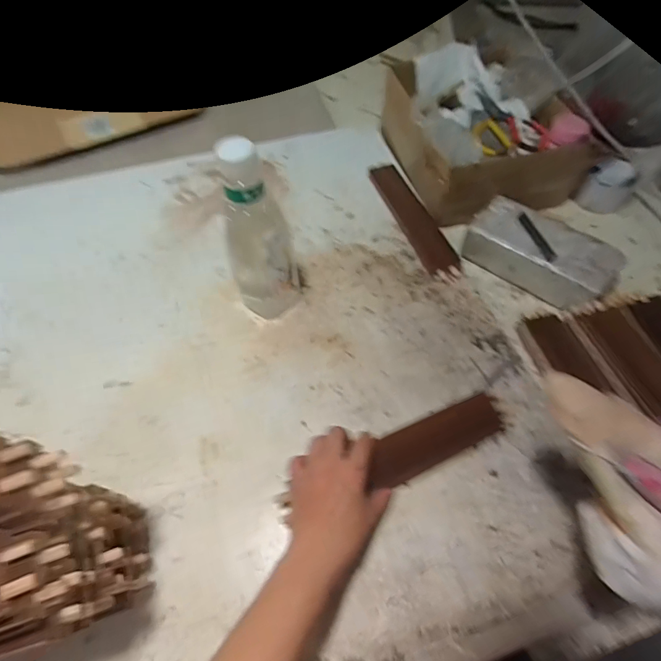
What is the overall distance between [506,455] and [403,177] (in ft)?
1.618

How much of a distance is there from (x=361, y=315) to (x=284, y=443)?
212mm

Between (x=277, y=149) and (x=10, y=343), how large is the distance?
1.810ft

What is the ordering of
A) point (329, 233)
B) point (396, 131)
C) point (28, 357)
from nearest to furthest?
point (28, 357) < point (329, 233) < point (396, 131)

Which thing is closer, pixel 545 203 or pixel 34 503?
pixel 34 503

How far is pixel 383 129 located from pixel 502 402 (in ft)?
1.942

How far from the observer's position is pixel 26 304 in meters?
0.604

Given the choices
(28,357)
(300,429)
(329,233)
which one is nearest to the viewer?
(300,429)

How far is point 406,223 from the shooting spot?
0.657 metres

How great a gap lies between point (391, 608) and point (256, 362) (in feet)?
1.018

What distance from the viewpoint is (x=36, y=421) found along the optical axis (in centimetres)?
49.5

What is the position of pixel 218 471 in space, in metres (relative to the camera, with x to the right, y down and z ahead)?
(-0.129, 0.163, 0.462)

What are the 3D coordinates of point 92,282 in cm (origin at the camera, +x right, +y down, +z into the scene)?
(-37.4, -7.5, 63.0)

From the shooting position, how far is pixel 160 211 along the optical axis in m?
0.697

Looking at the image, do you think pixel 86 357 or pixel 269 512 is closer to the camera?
pixel 269 512

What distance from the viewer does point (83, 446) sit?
0.475m

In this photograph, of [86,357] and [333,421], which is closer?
[333,421]

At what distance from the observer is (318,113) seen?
0.873 m

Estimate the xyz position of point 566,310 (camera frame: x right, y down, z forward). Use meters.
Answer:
(0.323, -0.028, 0.550)

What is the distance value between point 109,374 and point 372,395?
1.145 ft

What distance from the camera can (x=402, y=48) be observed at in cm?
93.1

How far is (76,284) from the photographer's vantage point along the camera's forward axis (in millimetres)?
629

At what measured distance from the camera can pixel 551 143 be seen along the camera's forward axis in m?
0.627
